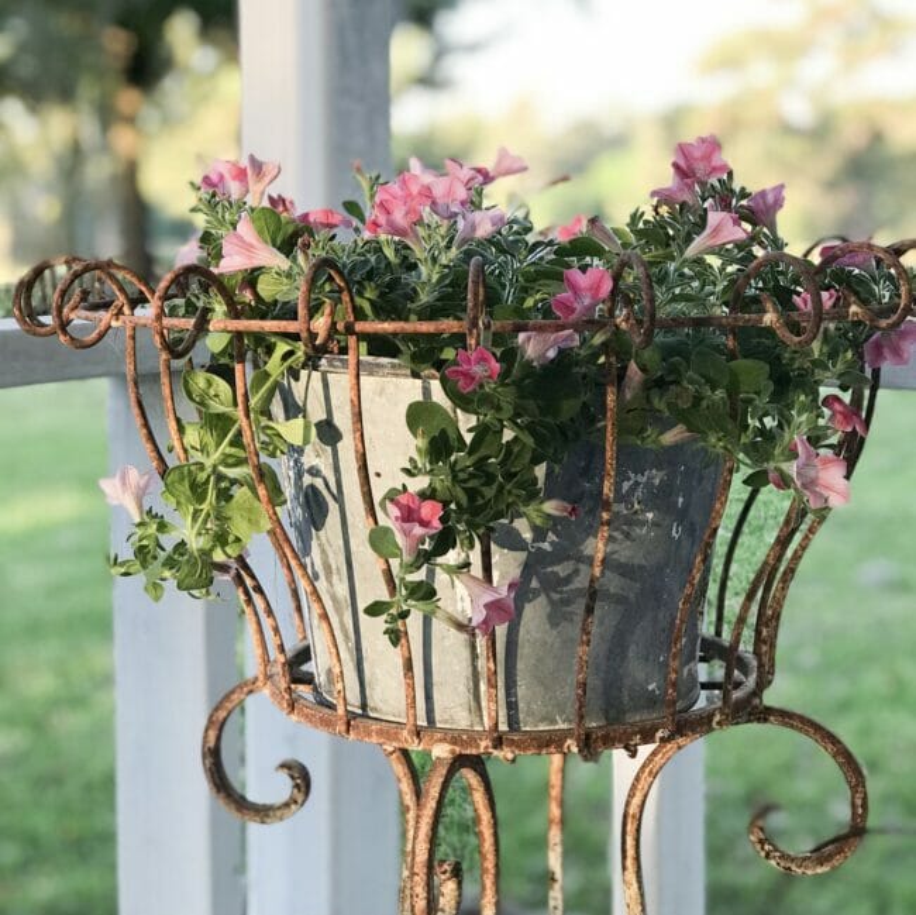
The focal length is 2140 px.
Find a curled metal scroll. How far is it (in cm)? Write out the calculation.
Pixel: (223, 777)
Opposite edges: (216, 705), (278, 822)
Span in pixels = sqrt((278 - 216)^2 + (822 - 705)^2) = 132 px
Physical span: about 9.6 cm
Distance from the camera = focal length * physical span / span in pixels = 2140 * 9.6 / 132 = 155.6 cm
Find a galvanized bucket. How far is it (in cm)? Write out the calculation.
Pixel: (522, 553)
Opposite edges: (289, 502), (695, 637)
Span in pixels = sqrt((695 - 289)^2 + (637 - 502)^2) = 428 px
Physical span: about 26.7 cm
Distance from the camera = focal length * physical span / span in pixels = 2140 * 26.7 / 428 = 133.5 cm
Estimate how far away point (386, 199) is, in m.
1.305
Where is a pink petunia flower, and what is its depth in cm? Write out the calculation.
Pixel: (816, 475)
Opposite edges: (792, 450), (849, 499)
Span in pixels = sqrt((849 - 792)^2 + (499 - 450)^2) = 75 px
Physical span: about 4.6 cm
Distance from the camera = focal length * physical span / span in pixels = 2140 * 4.6 / 75 = 131.3 cm
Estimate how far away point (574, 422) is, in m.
1.282
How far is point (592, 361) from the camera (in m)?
1.273
